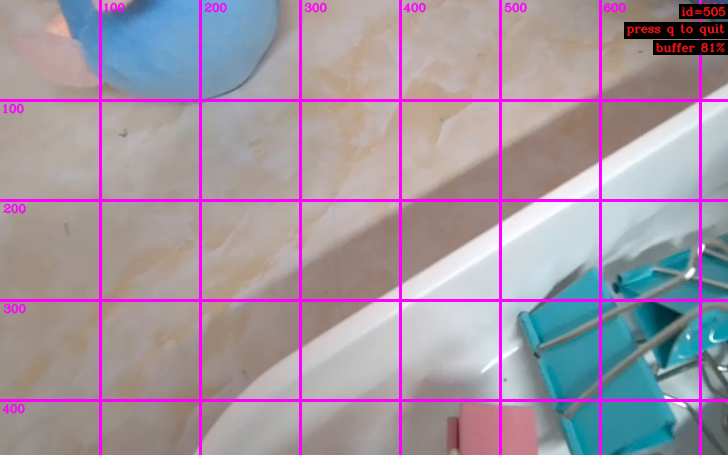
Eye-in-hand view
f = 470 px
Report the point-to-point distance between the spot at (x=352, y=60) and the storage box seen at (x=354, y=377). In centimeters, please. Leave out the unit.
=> 16.1
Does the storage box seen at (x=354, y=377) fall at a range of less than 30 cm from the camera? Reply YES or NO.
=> YES
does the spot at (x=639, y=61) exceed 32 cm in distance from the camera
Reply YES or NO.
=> NO
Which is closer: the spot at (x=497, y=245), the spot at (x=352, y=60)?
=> spot at (x=497, y=245)
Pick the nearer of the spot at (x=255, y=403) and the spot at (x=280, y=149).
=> spot at (x=255, y=403)
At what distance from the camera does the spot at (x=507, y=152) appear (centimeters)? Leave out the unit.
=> 20.0
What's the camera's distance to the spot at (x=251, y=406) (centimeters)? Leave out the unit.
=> 11.0
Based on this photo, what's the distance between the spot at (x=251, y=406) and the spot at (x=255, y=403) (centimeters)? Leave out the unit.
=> 0.1
